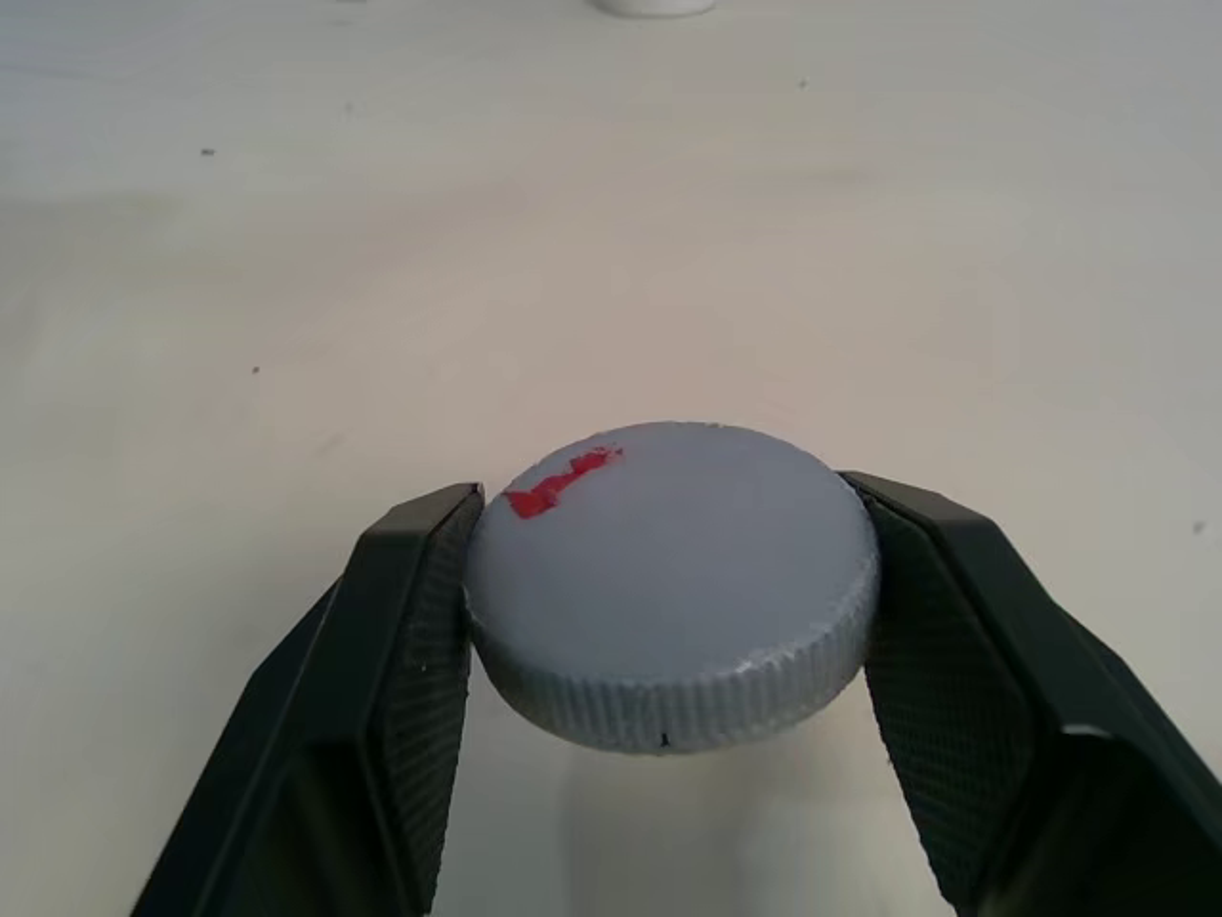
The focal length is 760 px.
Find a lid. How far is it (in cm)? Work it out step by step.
Pixel: (671, 579)
Opposite edges: (464, 588), (879, 588)
Apparent size = 879 - 464 = 415 px
Physical size ≈ 4.4 cm
Depth = focal length × physical size / apparent size = 760 × 4.4 / 415 = 8.1 cm
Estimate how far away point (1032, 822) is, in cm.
6.1
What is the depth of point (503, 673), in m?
0.076
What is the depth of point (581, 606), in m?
0.075
